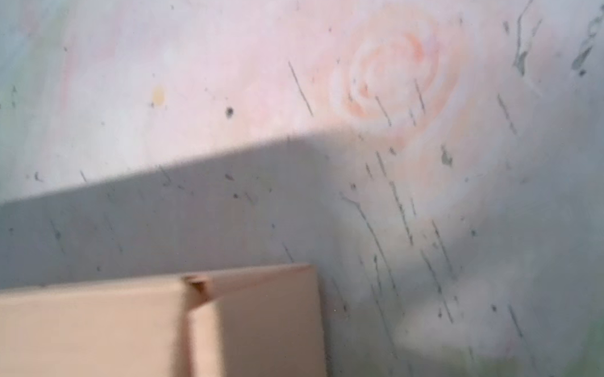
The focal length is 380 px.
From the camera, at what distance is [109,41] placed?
17.9 cm

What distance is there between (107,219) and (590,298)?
17.4 centimetres

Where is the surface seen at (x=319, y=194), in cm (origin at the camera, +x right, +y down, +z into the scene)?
(0.7, 0.2, 12.3)

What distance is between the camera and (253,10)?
5.51 inches

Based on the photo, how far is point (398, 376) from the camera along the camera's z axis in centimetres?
10.7

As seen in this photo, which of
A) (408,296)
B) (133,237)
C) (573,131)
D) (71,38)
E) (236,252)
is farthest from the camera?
(71,38)

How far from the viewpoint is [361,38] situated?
0.385 ft

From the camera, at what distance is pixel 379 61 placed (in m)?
0.114

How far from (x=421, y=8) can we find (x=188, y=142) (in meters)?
0.094

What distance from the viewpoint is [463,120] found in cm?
9.9

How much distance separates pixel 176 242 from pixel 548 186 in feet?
0.420

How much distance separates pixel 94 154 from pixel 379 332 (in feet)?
0.450

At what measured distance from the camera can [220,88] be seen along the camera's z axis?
0.147 metres

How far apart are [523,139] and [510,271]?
33 millimetres

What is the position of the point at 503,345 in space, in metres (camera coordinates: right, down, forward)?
(0.053, 0.039, 0.091)

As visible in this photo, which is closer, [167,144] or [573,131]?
[573,131]

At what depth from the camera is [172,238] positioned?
0.157 metres

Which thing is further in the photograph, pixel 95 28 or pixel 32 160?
pixel 32 160

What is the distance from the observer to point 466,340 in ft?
0.317

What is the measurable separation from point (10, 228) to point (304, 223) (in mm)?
155

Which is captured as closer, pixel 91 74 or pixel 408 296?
pixel 408 296

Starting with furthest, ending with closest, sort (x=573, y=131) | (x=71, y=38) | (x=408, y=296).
1. (x=71, y=38)
2. (x=408, y=296)
3. (x=573, y=131)

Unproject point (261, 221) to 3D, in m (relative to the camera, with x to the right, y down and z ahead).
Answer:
(-0.012, 0.010, 0.135)
